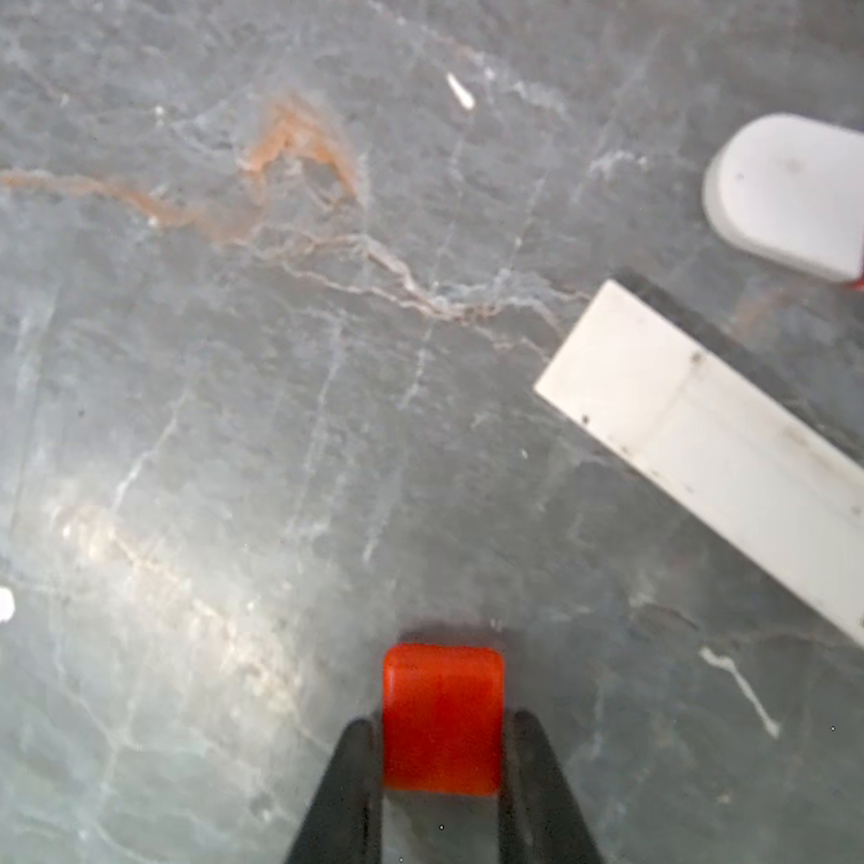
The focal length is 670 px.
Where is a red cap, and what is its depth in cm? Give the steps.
Position in the image: (442, 714)
Edges: (382, 717), (502, 722)
Apparent size = √((502 - 382)² + (722 - 717)²) = 120 px
Real size ≈ 1.7 cm
Depth = focal length · real size / apparent size = 670 · 1.7 / 120 = 9.5 cm
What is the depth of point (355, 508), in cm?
10.0
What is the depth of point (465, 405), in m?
0.099
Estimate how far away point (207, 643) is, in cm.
10.2
